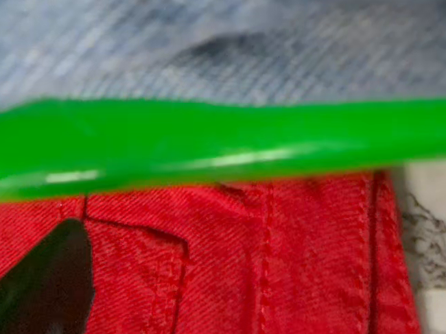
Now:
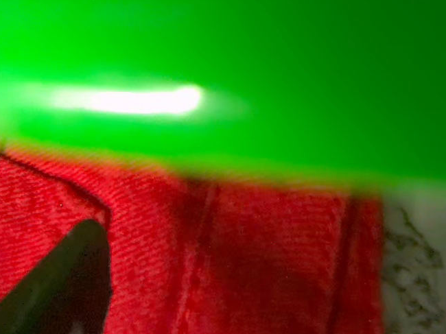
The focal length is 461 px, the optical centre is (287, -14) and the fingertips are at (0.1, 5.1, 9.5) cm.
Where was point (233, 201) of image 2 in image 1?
[283, 213]
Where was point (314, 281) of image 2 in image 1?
[355, 262]
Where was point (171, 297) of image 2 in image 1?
[247, 298]
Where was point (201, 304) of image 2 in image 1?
[272, 298]
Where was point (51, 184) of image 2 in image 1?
[131, 232]
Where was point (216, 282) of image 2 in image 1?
[281, 279]
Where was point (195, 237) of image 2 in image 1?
[259, 248]
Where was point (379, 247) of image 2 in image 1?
[399, 226]
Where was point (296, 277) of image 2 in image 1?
[340, 261]
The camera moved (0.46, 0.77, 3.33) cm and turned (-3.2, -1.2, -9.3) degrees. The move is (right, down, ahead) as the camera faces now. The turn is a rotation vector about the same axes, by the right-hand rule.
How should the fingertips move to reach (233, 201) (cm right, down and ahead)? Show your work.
Match in image 1: (283, 213)
Lens distortion: small, but non-square pixels can throw off triangulation
Depth by eye ~ 10.7 cm
Right of the camera ~ -1.2 cm
Down from the camera ~ 4.6 cm
From the fingertips = (right, down, depth) - fingertips = (-1.2, 4.6, 10.7) - (0.1, 5.1, 9.5) = (-1.3, -0.5, 1.2) cm
Between the fingers? maybe
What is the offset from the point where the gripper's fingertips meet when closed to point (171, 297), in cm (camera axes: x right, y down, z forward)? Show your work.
Match in image 1: (247, 298)
Lens distortion: small, but non-square pixels can throw off triangulation
Depth by eye ~ 10.5 cm
Right of the camera ~ -2.6 cm
Down from the camera ~ 6.6 cm
From the fingertips = (right, down, depth) - fingertips = (-2.6, 6.6, 10.5) - (0.1, 5.1, 9.5) = (-2.7, 1.5, 1.0) cm
Between the fingers? no
